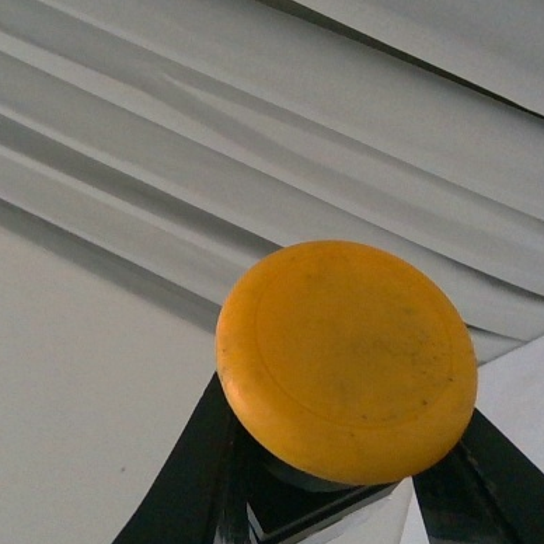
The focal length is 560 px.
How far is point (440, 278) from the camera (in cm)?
65.3
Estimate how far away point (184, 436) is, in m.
0.076
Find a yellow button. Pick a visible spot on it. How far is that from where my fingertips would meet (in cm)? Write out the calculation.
Where the fingertips would meet: at (299, 367), depth ≈ 10.0 cm
Yellow button: at (347, 361), depth ≈ 7.2 cm
Forward = object depth − fingertip depth = 7.2 − 10.0 = -2.8 cm
Right of the fingertips ≈ 0.4 cm
Down from the fingertips ≈ -0.7 cm
Distance = √(forward² + right² + down²) = √((-2.8)² + 0.4² + (-0.7)²) = 2.9 cm
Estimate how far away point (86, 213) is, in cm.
82.1
